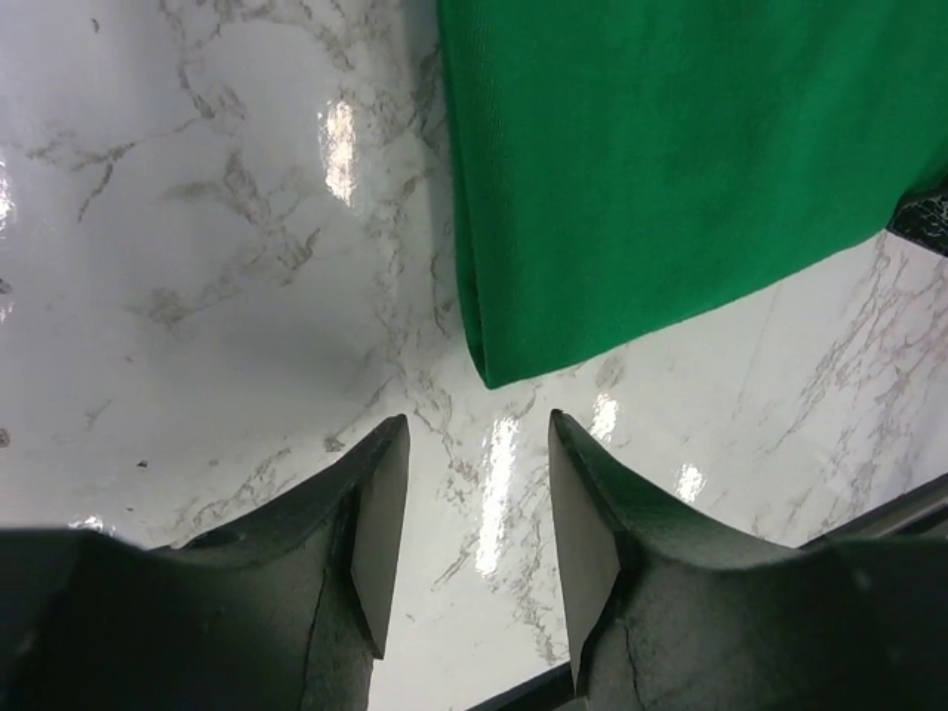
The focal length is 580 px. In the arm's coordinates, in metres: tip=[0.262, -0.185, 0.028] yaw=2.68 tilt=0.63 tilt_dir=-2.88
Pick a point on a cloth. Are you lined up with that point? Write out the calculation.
Cloth: pixel (662, 156)
Going straight down, the gripper lands at: (441, 395)
Error right in the picture ≈ 0.056 m
Error up in the picture ≈ 0.063 m
Picture right, in the arm's axes = (cos(yaw), sin(yaw)) = (cos(2.68), sin(2.68)) = (-0.895, 0.445)
Picture up, in the arm's axes = (-sin(yaw), cos(yaw)) = (-0.445, -0.895)
Move = error right × picture right + error up × picture up = 0.056 × (-0.895, 0.445) + 0.063 × (-0.445, -0.895) = (-0.078, -0.031) m
Target = tip + move = (0.262, -0.185) + (-0.078, -0.031) = (0.184, -0.216) m
Length of the move = √((-0.078)² + (-0.031)²) = 0.084 m
Lined up (within 0.02 m)? 0.084 ≥ 0.02, so no
